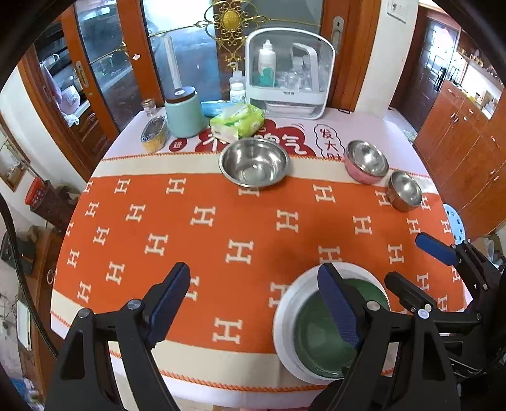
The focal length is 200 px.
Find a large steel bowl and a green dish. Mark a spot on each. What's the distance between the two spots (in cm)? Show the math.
Large steel bowl: pixel (254, 162), depth ≈ 46.5 cm
Green dish: pixel (316, 344), depth ≈ 24.6 cm
Difference in the image plane ≈ 34.5 cm
Depth difference = 46.5 − 24.6 = 21.9 cm
Straight-line distance = √(difference in the image plane² + depth difference²) = √(34.5² + 21.9²) = 40.9 cm
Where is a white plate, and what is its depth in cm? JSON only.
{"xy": [283, 319], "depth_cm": 28.0}
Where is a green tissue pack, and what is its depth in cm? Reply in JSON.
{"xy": [237, 121], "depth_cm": 46.8}
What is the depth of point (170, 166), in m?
0.471
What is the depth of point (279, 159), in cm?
43.1
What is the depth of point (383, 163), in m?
0.401
